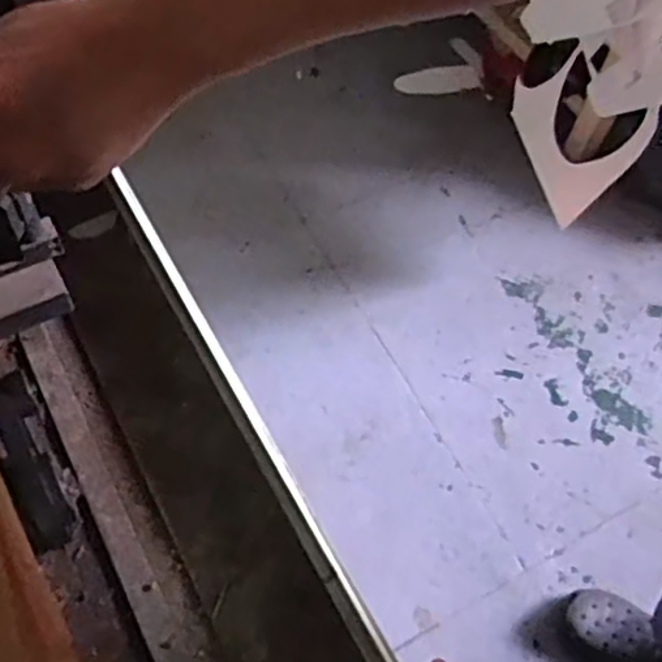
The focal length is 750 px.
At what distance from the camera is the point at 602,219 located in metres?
1.94

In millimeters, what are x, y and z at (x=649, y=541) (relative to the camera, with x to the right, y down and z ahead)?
(603, 393, 1470)

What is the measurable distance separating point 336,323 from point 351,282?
0.388 ft

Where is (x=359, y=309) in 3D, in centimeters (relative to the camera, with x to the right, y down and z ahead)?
(6.2, -5.2, 167.5)

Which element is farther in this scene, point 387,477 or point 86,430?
point 387,477

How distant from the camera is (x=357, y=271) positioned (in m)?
1.73

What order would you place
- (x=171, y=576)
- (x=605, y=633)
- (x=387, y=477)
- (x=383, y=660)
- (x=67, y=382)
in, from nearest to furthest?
(x=383, y=660), (x=171, y=576), (x=67, y=382), (x=605, y=633), (x=387, y=477)

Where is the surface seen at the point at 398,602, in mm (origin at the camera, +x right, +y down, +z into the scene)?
(118, 473, 1374)

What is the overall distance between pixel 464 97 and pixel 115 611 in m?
1.89

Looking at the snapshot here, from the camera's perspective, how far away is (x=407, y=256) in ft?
5.72

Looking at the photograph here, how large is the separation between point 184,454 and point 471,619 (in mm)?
998

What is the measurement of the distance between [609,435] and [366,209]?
75.4cm

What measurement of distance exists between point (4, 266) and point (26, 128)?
0.18 m

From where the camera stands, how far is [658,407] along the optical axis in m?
1.62

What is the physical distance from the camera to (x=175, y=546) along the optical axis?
50.3cm

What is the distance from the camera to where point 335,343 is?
64.04 inches

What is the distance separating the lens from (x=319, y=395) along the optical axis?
154.5 cm

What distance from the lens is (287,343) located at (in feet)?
5.24

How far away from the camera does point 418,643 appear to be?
4.404 feet

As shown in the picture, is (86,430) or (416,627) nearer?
(86,430)

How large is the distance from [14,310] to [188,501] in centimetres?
17.2

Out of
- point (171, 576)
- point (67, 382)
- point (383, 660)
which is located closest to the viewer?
point (383, 660)

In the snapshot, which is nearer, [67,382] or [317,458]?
[67,382]
